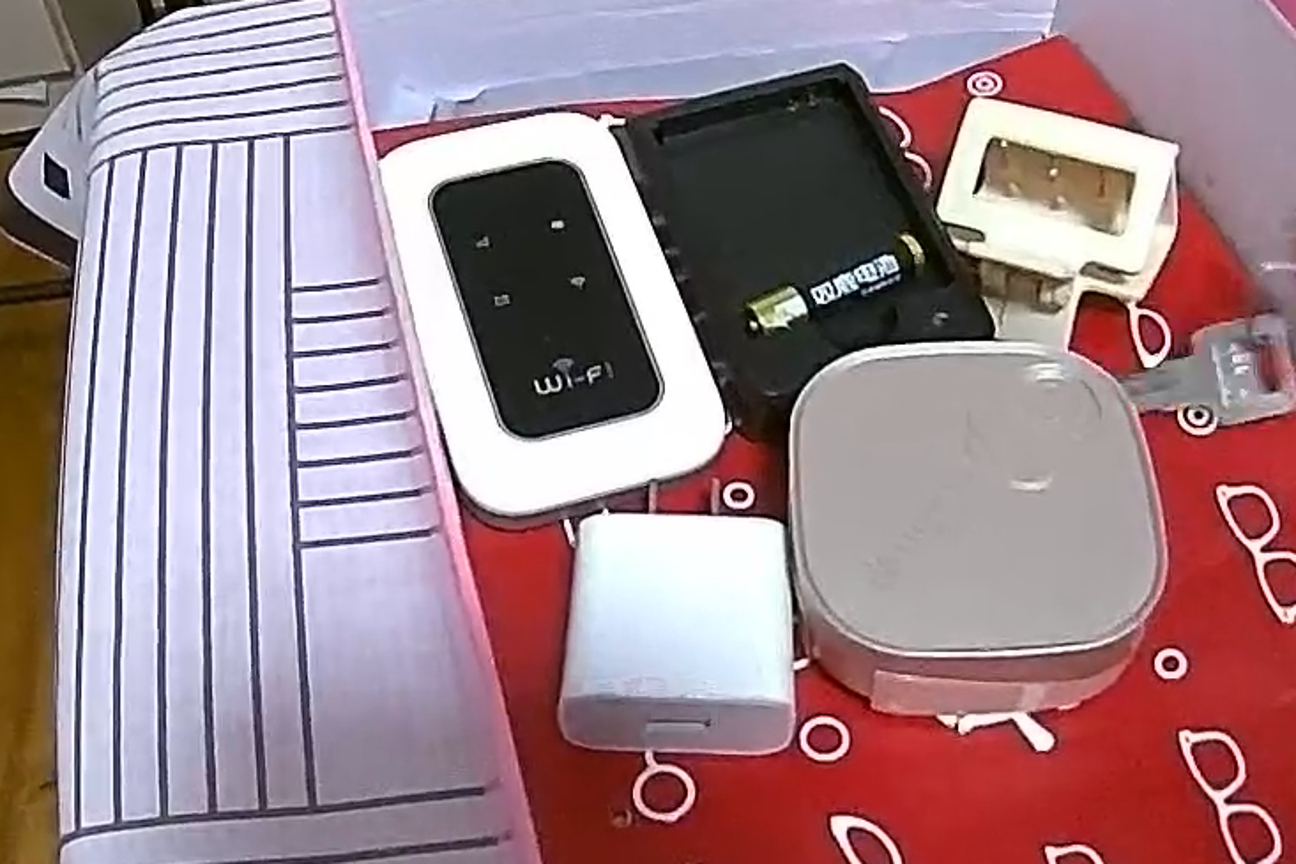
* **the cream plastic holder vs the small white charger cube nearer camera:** The small white charger cube
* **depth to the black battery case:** 29.4 cm
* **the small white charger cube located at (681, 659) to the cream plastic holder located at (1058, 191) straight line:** 14.9 cm
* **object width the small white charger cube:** 4.2 cm
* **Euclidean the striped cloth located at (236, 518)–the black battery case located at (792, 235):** 14.3 cm
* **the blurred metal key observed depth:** 27.1 cm
